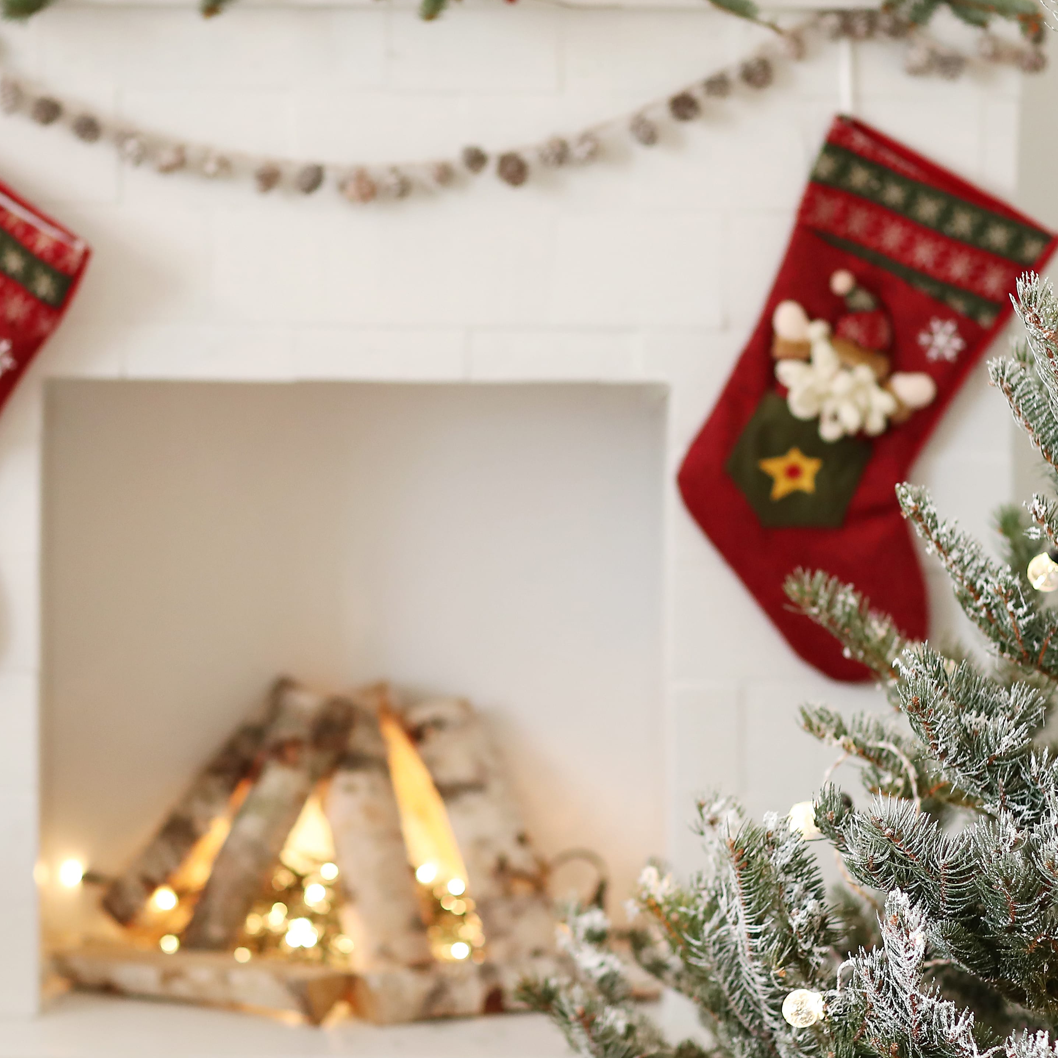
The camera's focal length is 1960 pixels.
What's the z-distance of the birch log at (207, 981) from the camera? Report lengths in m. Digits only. 1.68
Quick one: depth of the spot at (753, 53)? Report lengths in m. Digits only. 1.56
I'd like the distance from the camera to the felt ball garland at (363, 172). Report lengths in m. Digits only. 1.55
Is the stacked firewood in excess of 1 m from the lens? yes
